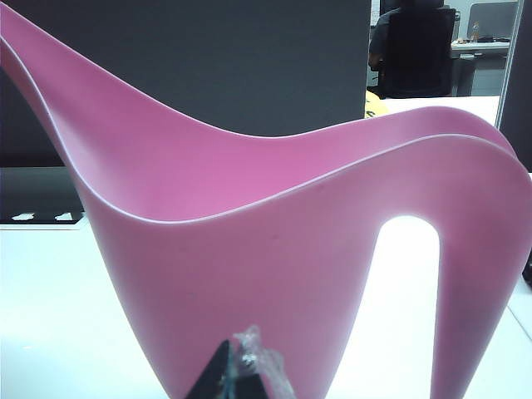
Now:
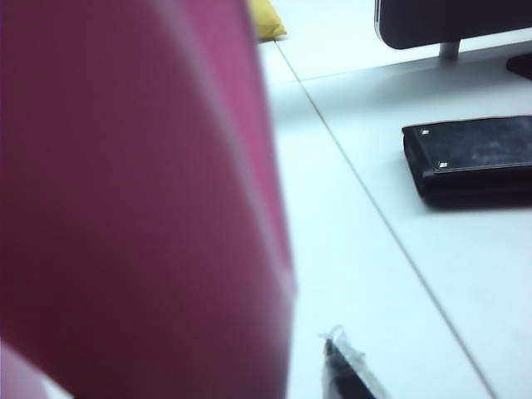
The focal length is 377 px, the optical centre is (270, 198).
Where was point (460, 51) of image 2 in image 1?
out of view
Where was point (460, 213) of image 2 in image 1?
out of view
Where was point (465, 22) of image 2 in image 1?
out of view
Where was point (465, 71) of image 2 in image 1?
out of view
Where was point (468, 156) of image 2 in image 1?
out of view
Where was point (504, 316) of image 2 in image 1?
out of view
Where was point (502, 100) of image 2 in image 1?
out of view
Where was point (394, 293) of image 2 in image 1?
[502, 336]
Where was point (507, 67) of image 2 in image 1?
out of view
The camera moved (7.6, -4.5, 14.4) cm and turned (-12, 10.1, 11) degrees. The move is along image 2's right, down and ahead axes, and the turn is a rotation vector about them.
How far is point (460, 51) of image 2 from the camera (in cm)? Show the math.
In image 1: out of view, so can't triangulate
Estimated depth ≈ 52.7 cm
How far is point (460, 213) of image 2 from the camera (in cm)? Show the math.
In image 1: out of view, so can't triangulate
Estimated depth ≈ 27.1 cm
